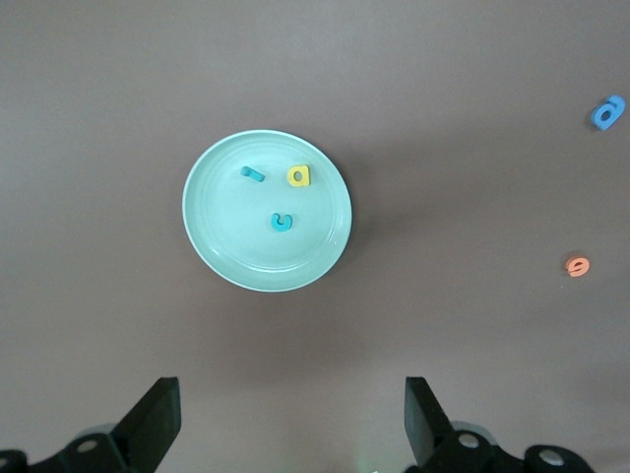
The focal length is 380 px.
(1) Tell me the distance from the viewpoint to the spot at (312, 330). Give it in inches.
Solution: 20.8
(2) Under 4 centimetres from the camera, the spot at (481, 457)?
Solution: No.
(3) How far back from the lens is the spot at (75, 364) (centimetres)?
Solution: 55.9
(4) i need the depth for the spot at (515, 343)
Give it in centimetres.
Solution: 52.8
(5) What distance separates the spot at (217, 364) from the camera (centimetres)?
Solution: 55.3
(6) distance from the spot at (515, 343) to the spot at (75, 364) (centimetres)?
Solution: 63.6
